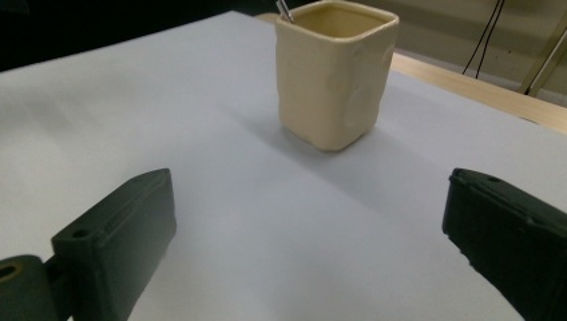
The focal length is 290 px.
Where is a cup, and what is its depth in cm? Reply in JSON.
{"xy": [334, 74], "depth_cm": 21.4}
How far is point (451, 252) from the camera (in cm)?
19.9
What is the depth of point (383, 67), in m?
0.242
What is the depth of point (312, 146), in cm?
28.4
